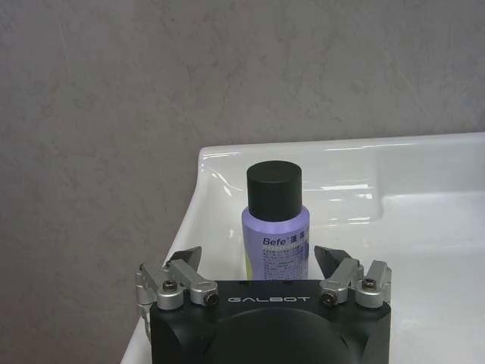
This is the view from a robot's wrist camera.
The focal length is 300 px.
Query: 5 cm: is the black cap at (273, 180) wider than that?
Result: No.
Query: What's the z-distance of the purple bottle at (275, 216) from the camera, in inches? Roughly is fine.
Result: 7 in.
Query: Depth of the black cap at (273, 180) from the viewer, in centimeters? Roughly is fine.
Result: 17 cm.
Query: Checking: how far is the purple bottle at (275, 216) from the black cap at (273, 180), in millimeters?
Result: 22 mm.
